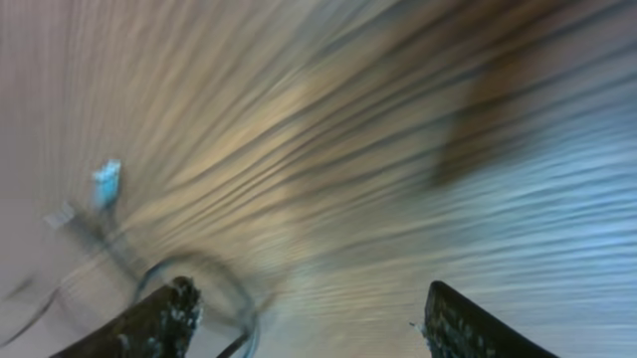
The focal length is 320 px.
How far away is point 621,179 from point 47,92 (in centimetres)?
26.7

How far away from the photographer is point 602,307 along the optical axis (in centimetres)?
10.9

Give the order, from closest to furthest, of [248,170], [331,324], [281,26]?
1. [281,26]
2. [248,170]
3. [331,324]

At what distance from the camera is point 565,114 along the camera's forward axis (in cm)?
8.4

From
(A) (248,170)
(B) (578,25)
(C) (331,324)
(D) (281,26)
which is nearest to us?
(B) (578,25)

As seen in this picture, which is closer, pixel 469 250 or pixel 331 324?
pixel 469 250

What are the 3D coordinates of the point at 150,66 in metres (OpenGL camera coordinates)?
(-0.072, 0.049, -0.140)

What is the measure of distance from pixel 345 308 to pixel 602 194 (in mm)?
126

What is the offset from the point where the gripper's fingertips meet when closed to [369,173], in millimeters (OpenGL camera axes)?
(20, 36, -27)

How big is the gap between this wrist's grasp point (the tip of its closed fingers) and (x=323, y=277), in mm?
76

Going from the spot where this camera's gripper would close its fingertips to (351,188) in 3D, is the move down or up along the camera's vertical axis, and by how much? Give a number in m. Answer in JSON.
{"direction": "up", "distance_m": 0.031}

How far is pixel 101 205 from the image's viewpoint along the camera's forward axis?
24.2cm

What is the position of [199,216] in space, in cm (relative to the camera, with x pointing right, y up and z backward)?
(-6.8, -2.3, -18.9)

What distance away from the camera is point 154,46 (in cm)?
13.3

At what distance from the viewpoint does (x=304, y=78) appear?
4.40 inches

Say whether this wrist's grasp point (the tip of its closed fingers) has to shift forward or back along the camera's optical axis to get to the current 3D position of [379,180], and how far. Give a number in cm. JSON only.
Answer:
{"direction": "forward", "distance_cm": 2.6}

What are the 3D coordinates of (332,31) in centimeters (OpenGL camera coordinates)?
(0.5, 4.5, -9.9)

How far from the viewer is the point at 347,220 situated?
5.48 inches

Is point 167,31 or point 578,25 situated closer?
point 578,25

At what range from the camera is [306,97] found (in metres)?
0.12

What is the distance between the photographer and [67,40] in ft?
0.51

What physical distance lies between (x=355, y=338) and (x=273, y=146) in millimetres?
126

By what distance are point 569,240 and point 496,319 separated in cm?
5.4

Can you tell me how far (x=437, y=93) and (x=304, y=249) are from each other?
10.0 centimetres

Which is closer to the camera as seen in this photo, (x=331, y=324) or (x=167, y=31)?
(x=167, y=31)

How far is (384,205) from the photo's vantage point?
12.6 centimetres
